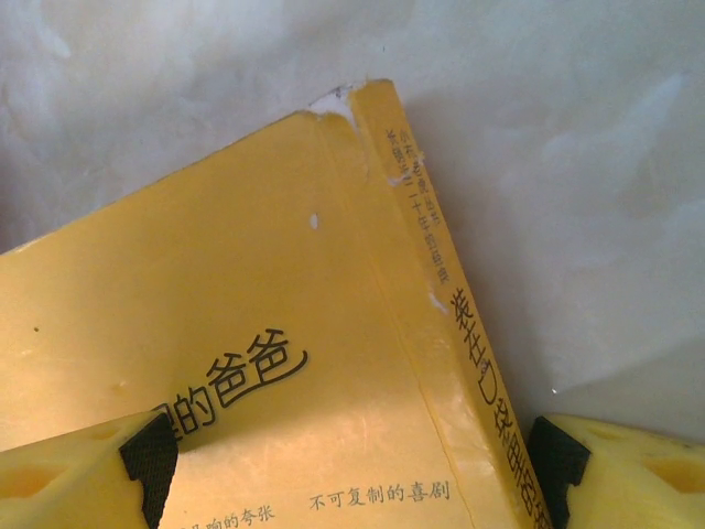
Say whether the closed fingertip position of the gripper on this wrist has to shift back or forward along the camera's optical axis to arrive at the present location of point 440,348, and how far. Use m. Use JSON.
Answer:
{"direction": "back", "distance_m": 0.022}

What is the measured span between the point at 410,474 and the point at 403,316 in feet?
0.102

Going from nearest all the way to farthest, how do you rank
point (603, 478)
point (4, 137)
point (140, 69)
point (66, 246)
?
1. point (603, 478)
2. point (66, 246)
3. point (140, 69)
4. point (4, 137)

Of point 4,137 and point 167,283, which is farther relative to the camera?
point 4,137

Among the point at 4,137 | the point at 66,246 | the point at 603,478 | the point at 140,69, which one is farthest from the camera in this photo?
the point at 4,137

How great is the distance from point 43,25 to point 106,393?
0.423ft

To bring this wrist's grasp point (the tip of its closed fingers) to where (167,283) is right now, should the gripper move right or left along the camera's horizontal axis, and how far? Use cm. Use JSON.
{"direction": "left", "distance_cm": 3.8}

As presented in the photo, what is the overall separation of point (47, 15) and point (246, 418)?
0.150 metres

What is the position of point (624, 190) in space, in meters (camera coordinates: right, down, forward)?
(0.045, -0.013, 0.071)

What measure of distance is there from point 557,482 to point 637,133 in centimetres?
6.5

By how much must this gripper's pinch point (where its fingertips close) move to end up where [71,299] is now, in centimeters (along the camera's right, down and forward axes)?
(-6.5, -2.8, 0.5)

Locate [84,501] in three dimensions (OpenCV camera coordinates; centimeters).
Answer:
(-4.0, 3.5, 6.4)

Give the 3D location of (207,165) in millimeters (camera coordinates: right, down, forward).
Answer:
(-26, -19, 78)

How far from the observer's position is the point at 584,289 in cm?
7.8

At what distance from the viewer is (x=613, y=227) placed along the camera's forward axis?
73 millimetres

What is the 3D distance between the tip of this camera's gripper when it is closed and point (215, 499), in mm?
37

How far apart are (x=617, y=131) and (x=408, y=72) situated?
3.9 cm

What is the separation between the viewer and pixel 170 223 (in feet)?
0.274

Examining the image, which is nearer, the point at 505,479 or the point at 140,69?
the point at 505,479

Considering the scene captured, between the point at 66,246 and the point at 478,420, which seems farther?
the point at 66,246

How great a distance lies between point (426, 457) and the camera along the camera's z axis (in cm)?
7.8

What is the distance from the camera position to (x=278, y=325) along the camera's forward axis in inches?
3.20

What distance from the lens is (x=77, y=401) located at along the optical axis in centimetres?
10.6

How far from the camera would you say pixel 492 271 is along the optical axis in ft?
0.283

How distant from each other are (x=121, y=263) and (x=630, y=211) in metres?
0.097

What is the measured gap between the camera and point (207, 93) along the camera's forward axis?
114 millimetres

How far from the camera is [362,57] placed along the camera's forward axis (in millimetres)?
89
